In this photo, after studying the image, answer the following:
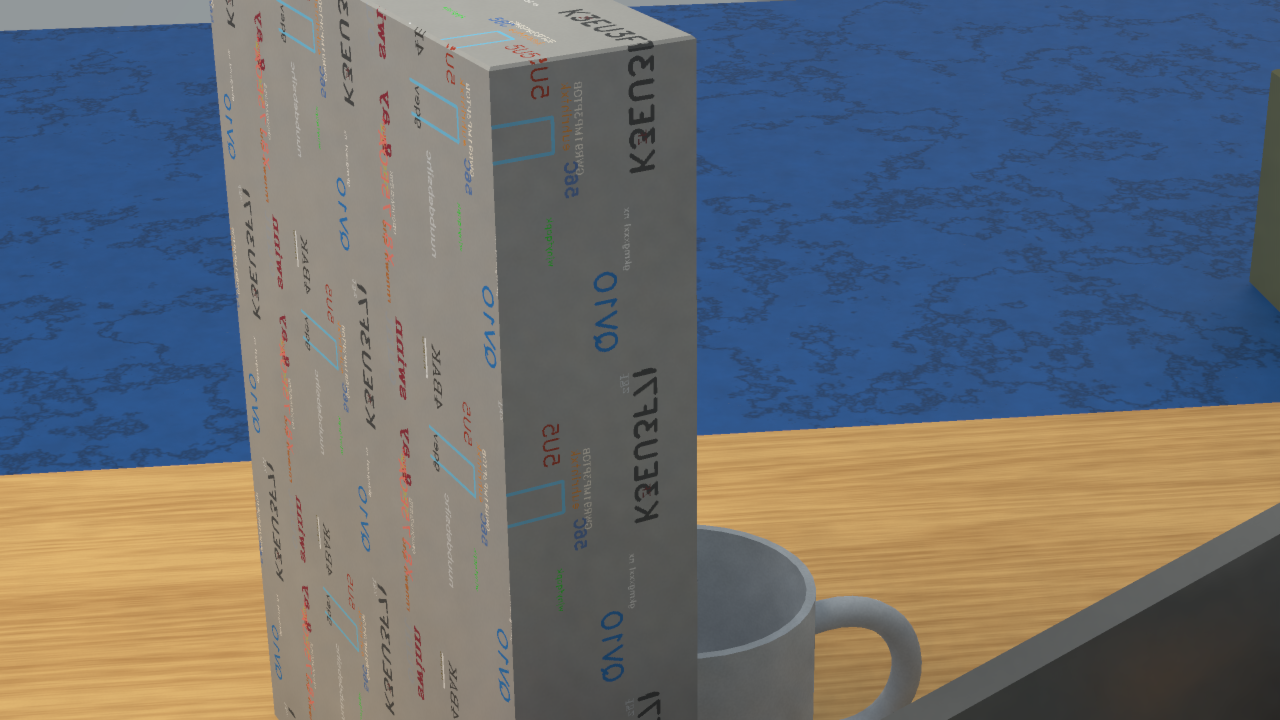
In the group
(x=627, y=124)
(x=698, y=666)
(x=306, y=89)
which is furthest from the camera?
(x=698, y=666)

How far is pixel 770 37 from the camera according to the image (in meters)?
4.638

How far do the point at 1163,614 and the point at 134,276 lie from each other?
2945 millimetres

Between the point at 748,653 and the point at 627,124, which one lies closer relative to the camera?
the point at 627,124

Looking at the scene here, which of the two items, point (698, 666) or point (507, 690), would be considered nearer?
point (507, 690)

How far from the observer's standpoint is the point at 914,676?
70.8cm

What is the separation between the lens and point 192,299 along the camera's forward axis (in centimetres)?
329.1

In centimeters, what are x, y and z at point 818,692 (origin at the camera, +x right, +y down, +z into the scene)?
(6.4, 11.9, 77.9)

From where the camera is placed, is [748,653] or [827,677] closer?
[748,653]

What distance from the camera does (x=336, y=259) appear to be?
611 mm

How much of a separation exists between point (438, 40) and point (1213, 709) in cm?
29.8

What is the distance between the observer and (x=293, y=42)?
606mm

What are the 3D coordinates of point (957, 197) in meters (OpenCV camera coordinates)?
(0.535, -0.274, 3.677)

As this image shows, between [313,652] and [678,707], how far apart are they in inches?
6.68

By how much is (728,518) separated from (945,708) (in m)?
0.363

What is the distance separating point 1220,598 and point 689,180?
20.4 cm

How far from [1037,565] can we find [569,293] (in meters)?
0.393

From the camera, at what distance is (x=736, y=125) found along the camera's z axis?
160.06 inches

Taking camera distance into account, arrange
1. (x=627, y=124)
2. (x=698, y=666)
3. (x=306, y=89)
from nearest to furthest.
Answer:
1. (x=627, y=124)
2. (x=306, y=89)
3. (x=698, y=666)

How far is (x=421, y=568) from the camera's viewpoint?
60.1 centimetres

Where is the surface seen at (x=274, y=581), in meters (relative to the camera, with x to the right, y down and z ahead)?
(-0.123, 0.074, 0.734)

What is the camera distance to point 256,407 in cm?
71.1

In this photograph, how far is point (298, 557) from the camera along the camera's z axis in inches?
27.69
